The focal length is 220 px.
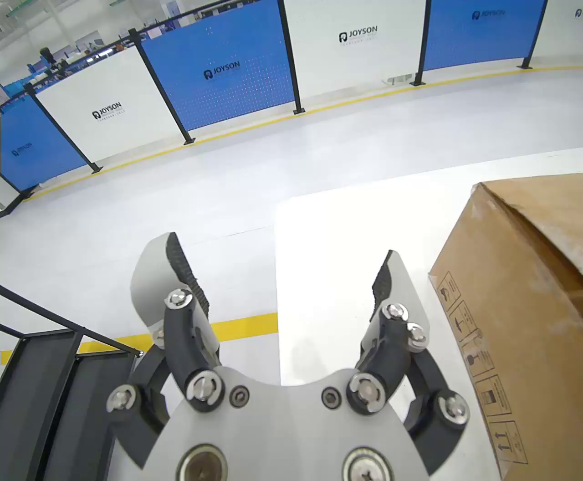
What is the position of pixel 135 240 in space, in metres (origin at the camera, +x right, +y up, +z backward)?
(-1.139, 0.036, -1.658)

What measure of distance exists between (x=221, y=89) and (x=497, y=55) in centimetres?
316.3

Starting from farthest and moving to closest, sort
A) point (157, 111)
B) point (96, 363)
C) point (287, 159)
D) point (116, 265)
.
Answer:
point (157, 111) > point (287, 159) > point (116, 265) > point (96, 363)

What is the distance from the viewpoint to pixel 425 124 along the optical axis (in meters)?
1.856

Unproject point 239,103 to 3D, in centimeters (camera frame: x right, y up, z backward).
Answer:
(-47.7, 159.6, -241.7)

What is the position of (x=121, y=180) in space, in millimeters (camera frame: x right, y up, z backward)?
(-1823, 729, -2402)

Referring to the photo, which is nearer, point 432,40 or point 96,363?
point 96,363

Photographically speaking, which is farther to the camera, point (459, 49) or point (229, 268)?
point (459, 49)

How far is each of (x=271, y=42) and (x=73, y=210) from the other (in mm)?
2669

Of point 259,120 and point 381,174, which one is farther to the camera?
point 259,120

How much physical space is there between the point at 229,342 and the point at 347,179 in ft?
4.320

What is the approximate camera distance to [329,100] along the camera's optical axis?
250.8cm

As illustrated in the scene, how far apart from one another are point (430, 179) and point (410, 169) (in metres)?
1.320

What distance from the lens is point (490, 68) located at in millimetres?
2337

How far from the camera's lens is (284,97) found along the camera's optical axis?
2.411 metres

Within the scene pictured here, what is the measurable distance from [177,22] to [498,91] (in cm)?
324.7

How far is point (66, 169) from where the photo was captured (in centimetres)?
275.5

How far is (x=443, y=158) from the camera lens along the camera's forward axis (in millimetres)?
1538

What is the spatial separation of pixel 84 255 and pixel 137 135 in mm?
1678

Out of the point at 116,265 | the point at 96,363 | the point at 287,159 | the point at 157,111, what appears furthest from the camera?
the point at 157,111

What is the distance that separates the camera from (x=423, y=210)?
15.39 inches

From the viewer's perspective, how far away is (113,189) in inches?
90.50

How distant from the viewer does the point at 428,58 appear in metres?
2.202
